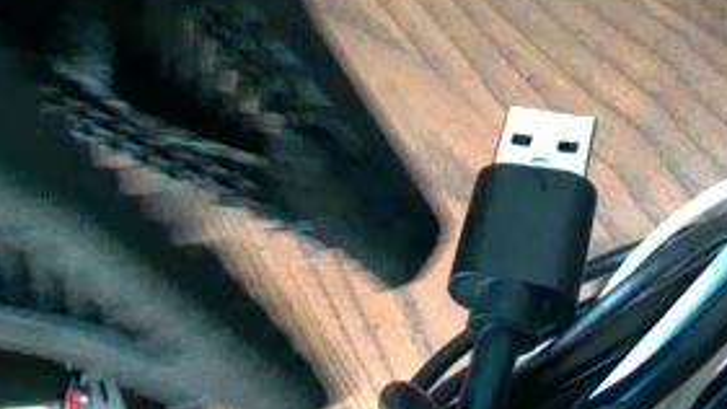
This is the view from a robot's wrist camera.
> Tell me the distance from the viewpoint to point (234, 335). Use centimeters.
The camera sees point (234, 335) at a depth of 9.5cm.
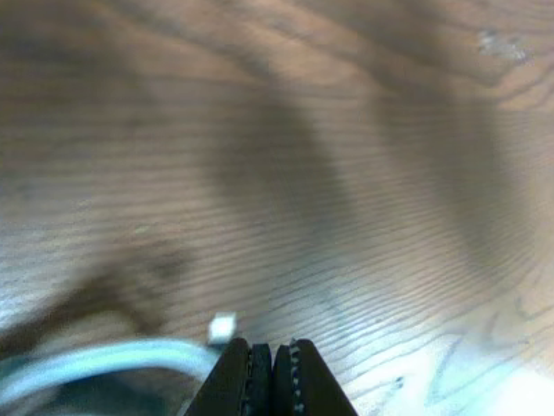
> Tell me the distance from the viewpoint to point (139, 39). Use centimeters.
The camera sees point (139, 39) at a depth of 14.4cm.
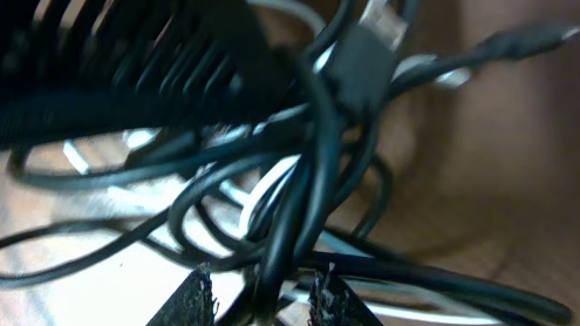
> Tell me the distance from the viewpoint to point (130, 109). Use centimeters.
The camera sees point (130, 109) at a depth of 6.9cm.
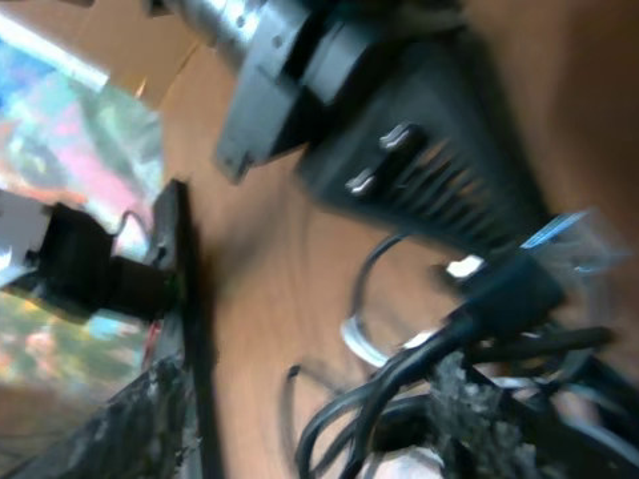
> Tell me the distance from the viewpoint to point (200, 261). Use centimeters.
The camera sees point (200, 261) at a depth of 48.0cm.
